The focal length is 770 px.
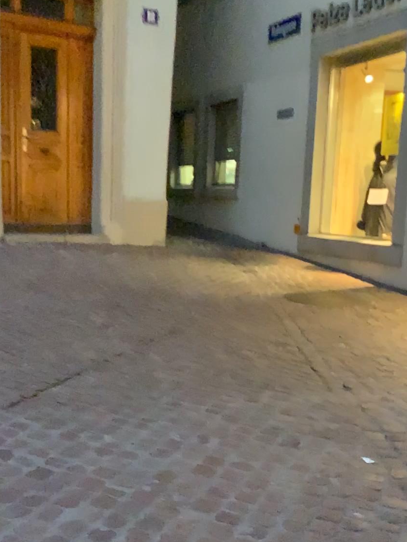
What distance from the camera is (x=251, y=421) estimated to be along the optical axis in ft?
11.6

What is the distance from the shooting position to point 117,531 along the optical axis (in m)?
2.42

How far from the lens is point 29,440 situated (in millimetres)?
3030

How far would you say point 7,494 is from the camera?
2.56 metres

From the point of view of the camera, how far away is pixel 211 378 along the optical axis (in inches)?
162

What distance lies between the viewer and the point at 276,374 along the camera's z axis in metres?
4.32

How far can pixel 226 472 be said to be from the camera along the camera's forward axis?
2.97m

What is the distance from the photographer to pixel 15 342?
432cm

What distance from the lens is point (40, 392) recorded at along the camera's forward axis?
3.58 meters
